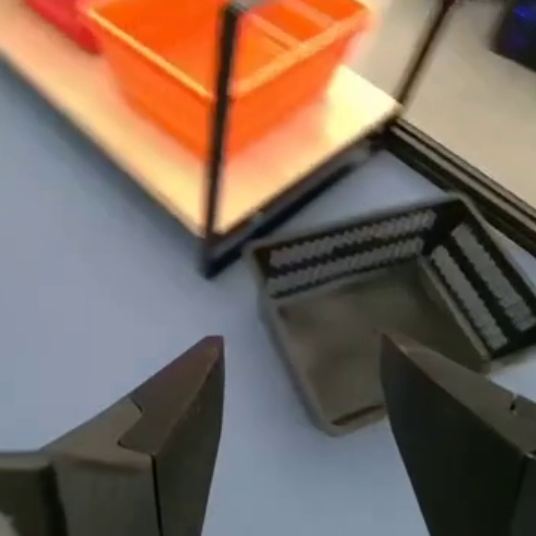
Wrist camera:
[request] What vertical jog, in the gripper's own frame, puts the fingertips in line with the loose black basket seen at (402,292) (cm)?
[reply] down by 7.2
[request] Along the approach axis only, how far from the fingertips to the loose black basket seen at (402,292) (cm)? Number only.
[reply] 20.2
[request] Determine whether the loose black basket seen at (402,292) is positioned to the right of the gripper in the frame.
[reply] Yes.
